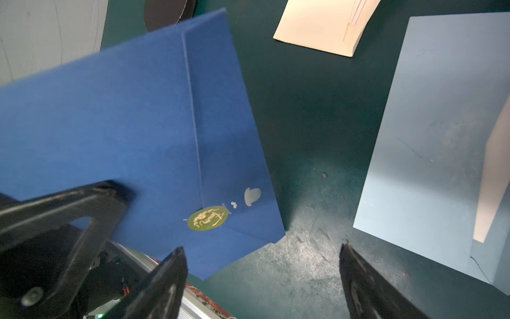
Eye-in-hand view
### In the photo, does the envelope sit to the right or to the left of the fingertips?
left

### The gold seal sticker stays where it is. Does the envelope need to be moved left or right to reach it?
right

### Gripper should close in on the envelope. Down or up in the image?
up

### Relative to the photo, should the gold seal sticker be pushed down or up so it arrives at the envelope?
up

